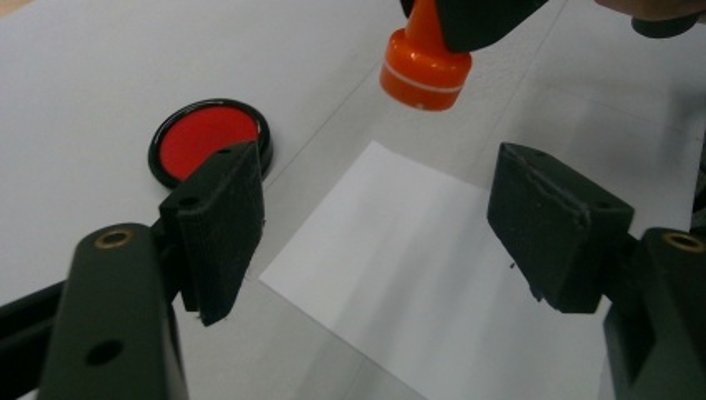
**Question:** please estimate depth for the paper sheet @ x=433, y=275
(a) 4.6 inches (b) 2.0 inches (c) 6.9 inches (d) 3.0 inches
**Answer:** (c)

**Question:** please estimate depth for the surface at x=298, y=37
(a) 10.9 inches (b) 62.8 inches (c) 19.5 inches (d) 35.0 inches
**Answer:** (a)

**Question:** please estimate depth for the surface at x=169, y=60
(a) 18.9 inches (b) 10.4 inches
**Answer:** (b)

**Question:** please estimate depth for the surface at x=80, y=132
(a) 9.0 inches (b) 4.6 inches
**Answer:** (a)

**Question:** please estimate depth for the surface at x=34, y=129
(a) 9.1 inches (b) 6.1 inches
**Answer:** (a)

